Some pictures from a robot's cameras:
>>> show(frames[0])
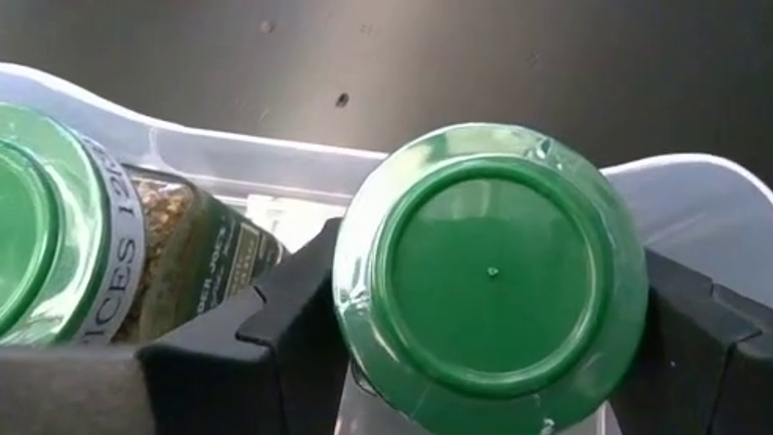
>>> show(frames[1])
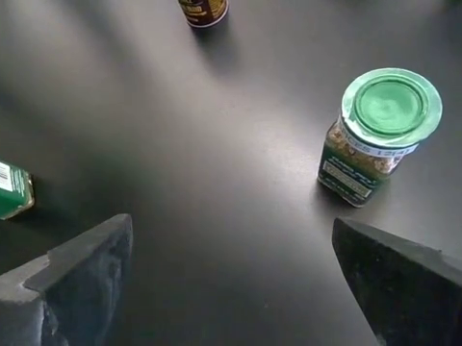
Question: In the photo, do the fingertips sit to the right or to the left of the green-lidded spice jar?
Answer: left

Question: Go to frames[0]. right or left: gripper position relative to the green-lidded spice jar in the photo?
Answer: right

